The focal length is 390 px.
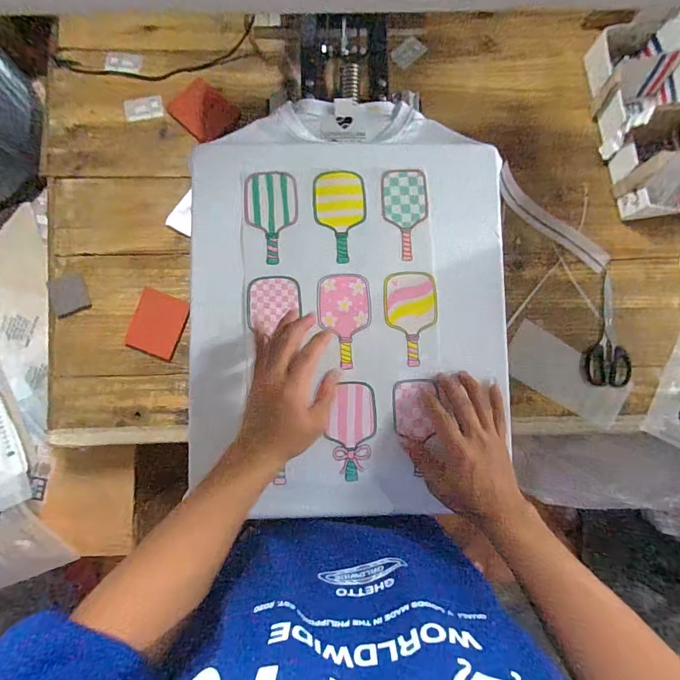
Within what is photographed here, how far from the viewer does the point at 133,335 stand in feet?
1.983

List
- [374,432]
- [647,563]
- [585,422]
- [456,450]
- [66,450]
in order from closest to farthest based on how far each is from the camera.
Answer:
1. [456,450]
2. [374,432]
3. [585,422]
4. [66,450]
5. [647,563]

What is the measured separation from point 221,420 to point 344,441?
0.149 metres

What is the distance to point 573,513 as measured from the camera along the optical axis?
1413 mm

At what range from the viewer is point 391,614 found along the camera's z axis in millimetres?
282

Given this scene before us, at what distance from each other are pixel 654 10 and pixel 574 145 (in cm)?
21.7

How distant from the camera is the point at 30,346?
685mm

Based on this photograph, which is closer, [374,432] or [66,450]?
[374,432]

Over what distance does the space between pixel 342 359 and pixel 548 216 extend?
43.1 cm

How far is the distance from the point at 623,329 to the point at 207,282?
644 millimetres

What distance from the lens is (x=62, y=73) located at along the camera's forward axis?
0.628 meters

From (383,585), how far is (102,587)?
9.24 inches

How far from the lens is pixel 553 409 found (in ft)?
1.982

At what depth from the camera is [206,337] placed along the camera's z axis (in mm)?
460

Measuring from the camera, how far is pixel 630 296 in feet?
2.052

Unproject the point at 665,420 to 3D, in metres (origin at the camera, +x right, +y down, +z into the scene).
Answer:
(0.525, 0.129, 0.614)

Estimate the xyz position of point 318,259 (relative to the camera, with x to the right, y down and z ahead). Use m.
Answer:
(-0.027, -0.099, 0.480)

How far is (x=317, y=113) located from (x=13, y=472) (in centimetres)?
72.3

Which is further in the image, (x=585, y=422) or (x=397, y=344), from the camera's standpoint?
(x=585, y=422)

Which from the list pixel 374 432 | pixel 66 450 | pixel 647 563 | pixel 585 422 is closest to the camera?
pixel 374 432

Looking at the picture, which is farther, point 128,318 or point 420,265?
point 128,318

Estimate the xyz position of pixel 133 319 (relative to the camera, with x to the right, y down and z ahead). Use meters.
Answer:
(-0.320, -0.032, 0.606)

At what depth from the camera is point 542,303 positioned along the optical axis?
61.8cm
